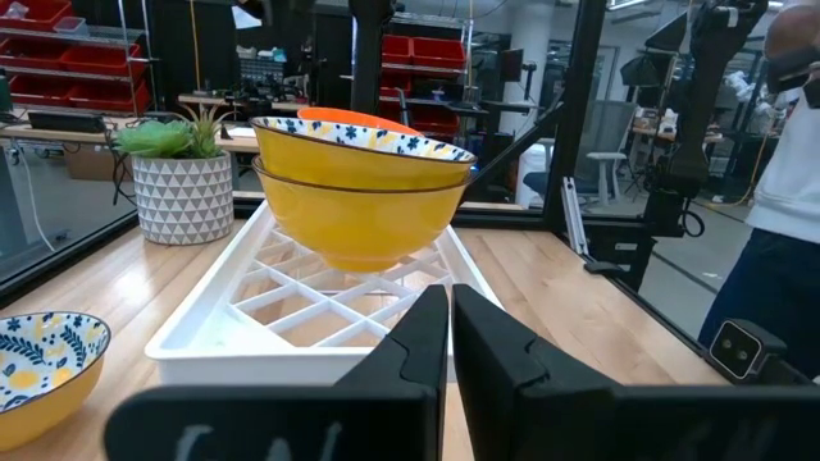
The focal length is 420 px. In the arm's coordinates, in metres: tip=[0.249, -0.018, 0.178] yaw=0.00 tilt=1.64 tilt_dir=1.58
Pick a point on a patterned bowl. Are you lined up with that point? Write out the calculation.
Patterned bowl: at (331, 154)
Spot straight below the gripper: below the image
Gap right in the image ≈ -0.048 m
Gap up in the image ≈ 0.075 m
Image right, in the arm's axes = (cos(yaw), sin(yaw)) = (cos(0.00), sin(0.00)) = (1.000, 0.000)
Image up, in the arm's axes = (-sin(yaw), cos(yaw)) = (0.000, 1.000)
Move = gap right × image right + gap up × image up = -0.048 × (1.000, 0.000) + 0.075 × (0.000, 1.000) = (-0.048, 0.075) m
New position = tip + move = (0.249, -0.018) + (-0.048, 0.075) = (0.201, 0.057) m
Distance to move = √((-0.048)² + 0.075²) = 0.089 m
Lined up (within 0.02 m)? 0.089 ≥ 0.02, so no
